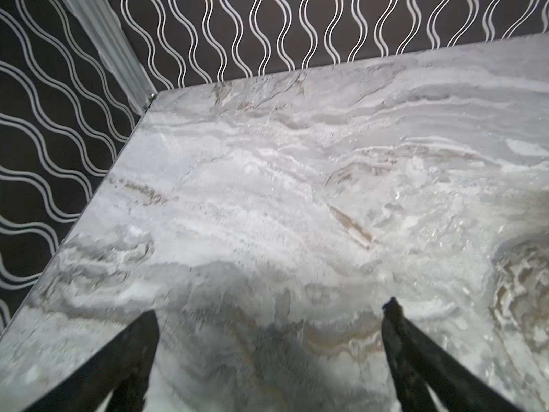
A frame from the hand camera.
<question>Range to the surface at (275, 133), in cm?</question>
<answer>Looks like 30.3 centimetres.</answer>
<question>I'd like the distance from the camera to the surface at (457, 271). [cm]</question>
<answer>17.2 centimetres from the camera.</answer>
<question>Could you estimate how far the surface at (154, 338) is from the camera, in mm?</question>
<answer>Close to 96 millimetres.</answer>
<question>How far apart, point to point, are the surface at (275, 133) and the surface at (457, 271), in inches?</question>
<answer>Around 9.1 inches.</answer>
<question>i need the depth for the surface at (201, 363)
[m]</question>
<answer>The camera is 0.168 metres from the surface at (201, 363).</answer>
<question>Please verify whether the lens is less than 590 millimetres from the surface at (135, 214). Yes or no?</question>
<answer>yes</answer>
